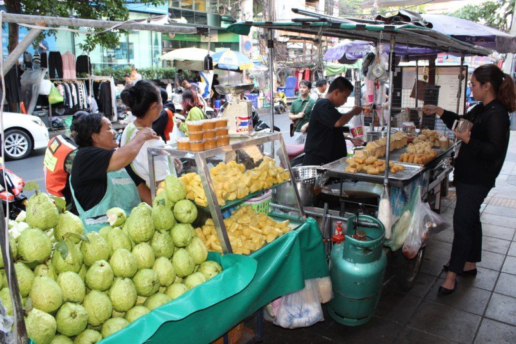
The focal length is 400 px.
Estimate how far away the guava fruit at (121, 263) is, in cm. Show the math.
Opposite edges: (123, 248), (123, 278)
True size ≈ 14.7 cm
Size in the image = 278 - 248 = 30 px
Distance from the camera = focal length · true size / size in the image = 400 · 14.7 / 30 = 196.0 cm
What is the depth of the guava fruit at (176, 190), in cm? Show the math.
Opposite edges: (172, 175), (173, 202)
True size ≈ 16.7 cm
Size in the image = √((173 - 172)² + (202 - 175)²) = 27 px
Distance from the camera = focal length · true size / size in the image = 400 · 16.7 / 27 = 247.4 cm
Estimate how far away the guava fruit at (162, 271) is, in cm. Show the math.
Opposite edges: (157, 258), (171, 284)
True size ≈ 15.9 cm
Size in the image = √((171 - 157)² + (284 - 258)²) = 30 px
Distance from the camera = focal length · true size / size in the image = 400 · 15.9 / 30 = 212.0 cm
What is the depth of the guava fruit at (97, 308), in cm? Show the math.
Opposite edges: (96, 290), (96, 326)
True size ≈ 16.9 cm
Size in the image = 326 - 290 = 36 px
Distance from the camera = focal length · true size / size in the image = 400 · 16.9 / 36 = 187.8 cm
